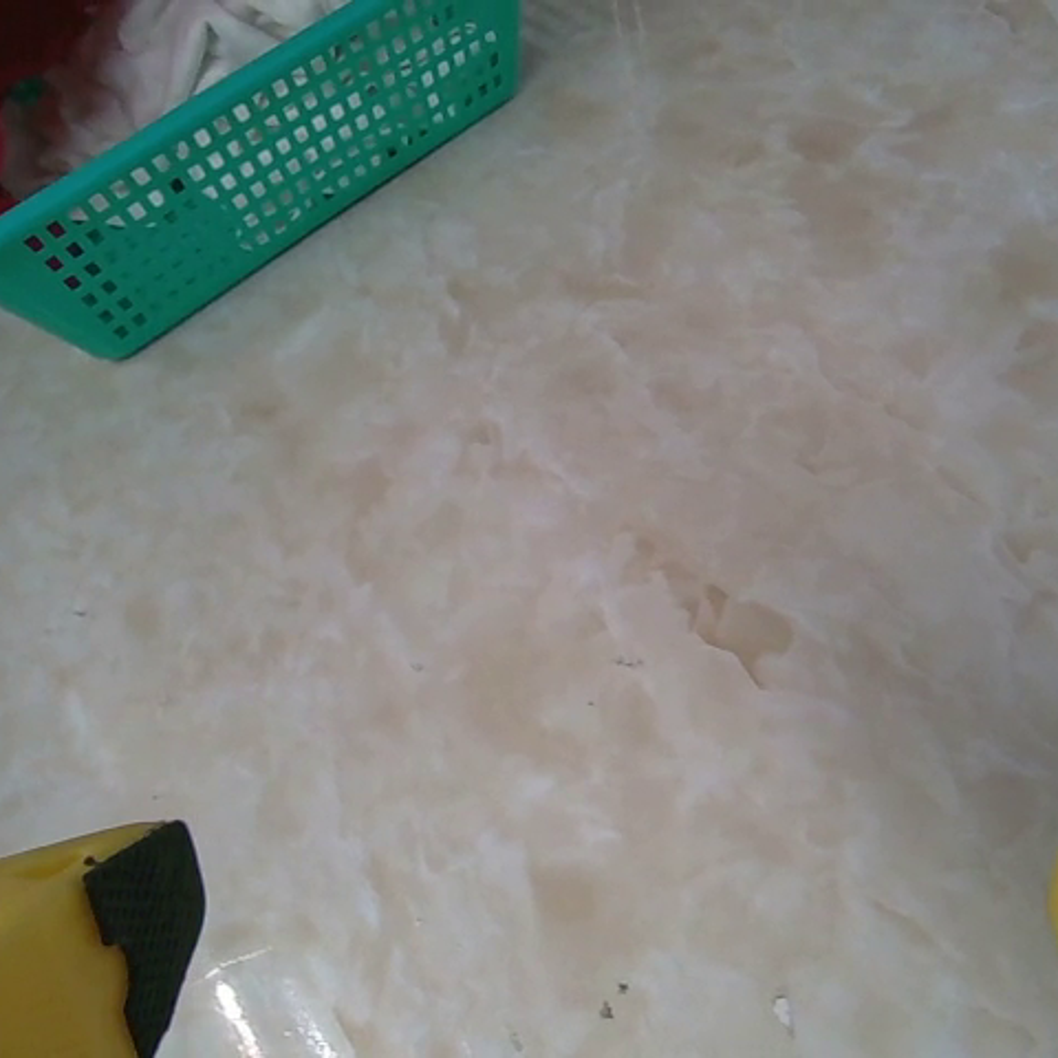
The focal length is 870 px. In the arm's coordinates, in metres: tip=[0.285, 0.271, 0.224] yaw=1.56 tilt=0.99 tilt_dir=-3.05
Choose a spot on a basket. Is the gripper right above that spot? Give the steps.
Basket: pixel (113, 254)
Going straight down, the gripper lands at: (726, 986)
Gap right in the image: about -0.253 m
Gap up in the image: about 0.296 m
Image right, in the arm's axes = (cos(yaw), sin(yaw)) = (cos(1.56), sin(1.56)) = (0.011, 1.000)
Image up, in the arm's axes = (-sin(yaw), cos(yaw)) = (-1.000, 0.011)
Move = gap right * image right + gap up * image up = -0.253 * (0.011, 1.000) + 0.296 * (-1.000, 0.011) = (-0.299, -0.250) m
Goal = tip + move = (0.285, 0.271) + (-0.299, -0.250) = (-0.014, 0.021) m
Distance to move = sqrt((-0.299)^2 + (-0.250)^2) = 0.390 m
Lined up (within 0.02 m)? 0.390 >= 0.02, so no
